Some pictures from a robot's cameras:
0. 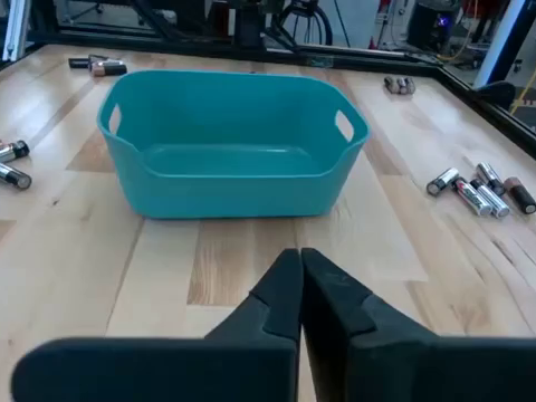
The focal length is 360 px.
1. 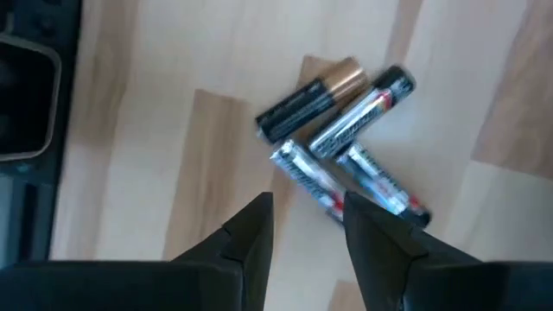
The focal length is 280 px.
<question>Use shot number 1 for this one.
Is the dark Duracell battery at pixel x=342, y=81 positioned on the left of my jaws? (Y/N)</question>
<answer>N</answer>
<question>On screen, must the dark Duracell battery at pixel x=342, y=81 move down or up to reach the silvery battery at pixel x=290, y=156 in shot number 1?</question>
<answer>down</answer>
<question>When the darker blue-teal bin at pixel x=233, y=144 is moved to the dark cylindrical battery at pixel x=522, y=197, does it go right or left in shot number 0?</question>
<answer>right</answer>
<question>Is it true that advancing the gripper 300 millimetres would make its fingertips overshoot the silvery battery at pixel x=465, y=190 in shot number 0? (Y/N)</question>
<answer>Y</answer>
